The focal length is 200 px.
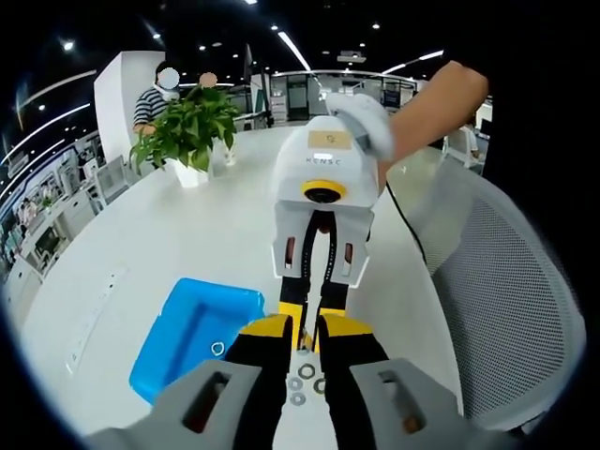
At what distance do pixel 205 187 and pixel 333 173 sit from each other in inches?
23.21

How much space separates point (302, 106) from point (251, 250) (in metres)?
6.332

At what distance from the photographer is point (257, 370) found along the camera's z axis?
0.051 meters

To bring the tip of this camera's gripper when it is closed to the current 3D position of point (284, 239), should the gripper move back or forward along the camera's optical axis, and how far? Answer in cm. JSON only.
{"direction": "forward", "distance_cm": 5.1}

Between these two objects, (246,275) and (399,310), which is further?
(246,275)

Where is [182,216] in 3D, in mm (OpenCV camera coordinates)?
(-315, -24, 444)

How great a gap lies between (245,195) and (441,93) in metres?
0.485

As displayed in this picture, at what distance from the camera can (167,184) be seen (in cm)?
67.3

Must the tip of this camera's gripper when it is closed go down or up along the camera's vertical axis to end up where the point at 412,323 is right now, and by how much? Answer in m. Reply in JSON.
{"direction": "down", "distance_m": 0.066}

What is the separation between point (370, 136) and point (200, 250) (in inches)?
13.54

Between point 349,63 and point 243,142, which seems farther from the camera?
point 349,63

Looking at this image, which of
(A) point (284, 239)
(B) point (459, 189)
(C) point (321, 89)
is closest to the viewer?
(A) point (284, 239)

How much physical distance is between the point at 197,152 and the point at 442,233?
0.645 m

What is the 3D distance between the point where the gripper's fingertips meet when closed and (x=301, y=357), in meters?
0.111

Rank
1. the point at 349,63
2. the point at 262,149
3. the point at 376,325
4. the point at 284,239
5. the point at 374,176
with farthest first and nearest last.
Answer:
the point at 349,63, the point at 262,149, the point at 376,325, the point at 284,239, the point at 374,176

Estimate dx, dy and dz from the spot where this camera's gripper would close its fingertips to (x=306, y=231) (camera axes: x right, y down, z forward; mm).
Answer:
(-2, -54, 50)

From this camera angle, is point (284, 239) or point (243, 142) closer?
point (284, 239)

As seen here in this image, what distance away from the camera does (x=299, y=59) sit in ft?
13.491

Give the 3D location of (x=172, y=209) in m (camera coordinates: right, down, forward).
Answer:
(-0.382, -0.046, 0.481)

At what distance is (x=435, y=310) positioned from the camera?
8.19 inches

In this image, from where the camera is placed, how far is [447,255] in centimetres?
27.6

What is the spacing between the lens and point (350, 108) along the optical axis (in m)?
0.107

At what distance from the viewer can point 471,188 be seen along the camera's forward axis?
0.797 ft

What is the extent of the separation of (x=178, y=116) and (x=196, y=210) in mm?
301

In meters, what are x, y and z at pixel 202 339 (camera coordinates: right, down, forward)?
(-0.128, 0.144, 0.194)

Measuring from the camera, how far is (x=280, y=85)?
5.007 m

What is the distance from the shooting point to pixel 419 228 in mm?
363
